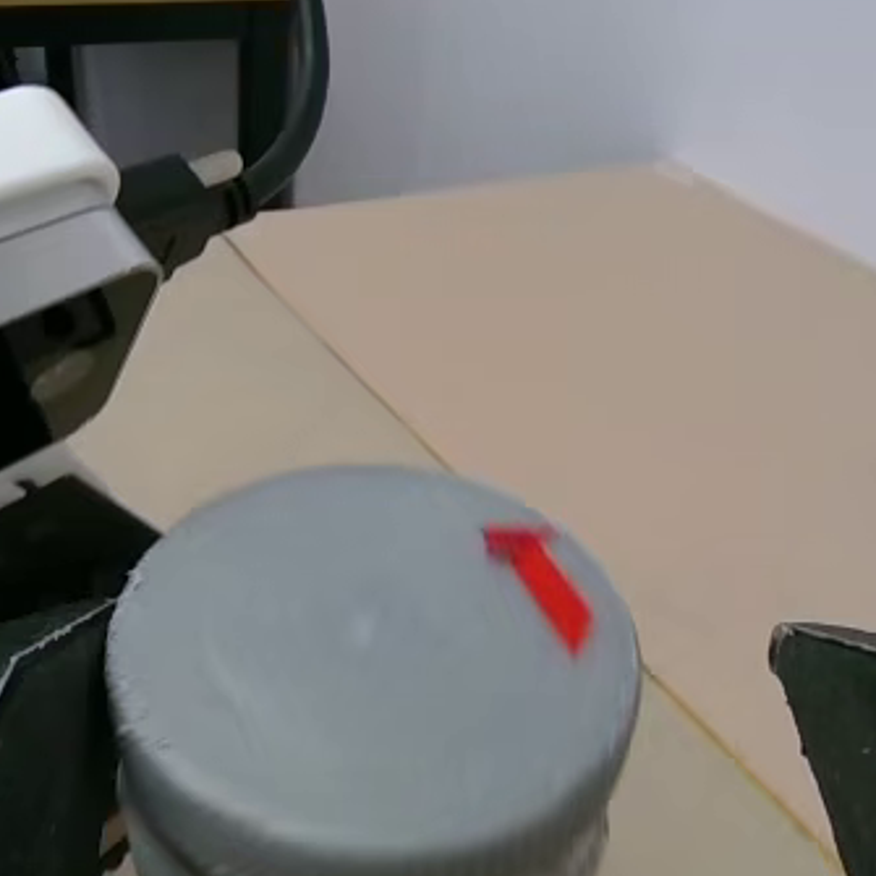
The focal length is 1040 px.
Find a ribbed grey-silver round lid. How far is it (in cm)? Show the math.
Location: (362, 720)
Edge pixels: (111, 686), (639, 686)
Apparent span = 639 - 111 = 528 px
Real span ≈ 4.6 cm
Distance from the camera = focal length × real span / apparent span = 1040 × 4.6 / 528 = 9.1 cm
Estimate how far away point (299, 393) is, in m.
0.520
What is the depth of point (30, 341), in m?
0.116
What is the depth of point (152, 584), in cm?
9.8
